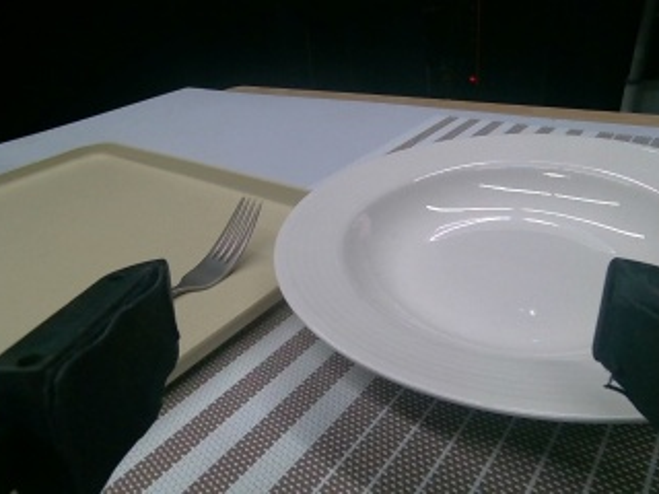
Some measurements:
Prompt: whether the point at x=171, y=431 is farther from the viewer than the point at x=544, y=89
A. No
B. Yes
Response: A.

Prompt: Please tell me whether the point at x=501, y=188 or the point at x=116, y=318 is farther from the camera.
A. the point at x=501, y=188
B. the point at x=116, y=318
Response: A.

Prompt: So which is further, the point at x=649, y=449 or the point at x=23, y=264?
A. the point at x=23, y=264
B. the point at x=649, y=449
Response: A.

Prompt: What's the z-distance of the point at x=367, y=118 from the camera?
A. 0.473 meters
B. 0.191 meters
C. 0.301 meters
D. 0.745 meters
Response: A.

